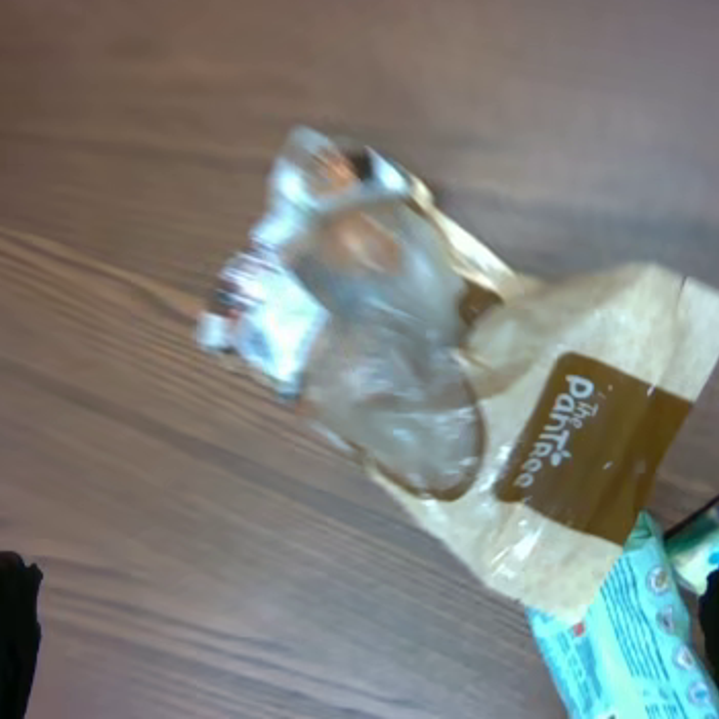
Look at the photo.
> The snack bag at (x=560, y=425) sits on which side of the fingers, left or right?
Right.
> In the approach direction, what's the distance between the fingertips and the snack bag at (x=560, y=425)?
Roughly 0.161 metres.
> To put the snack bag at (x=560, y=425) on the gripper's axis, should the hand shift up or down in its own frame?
Down.
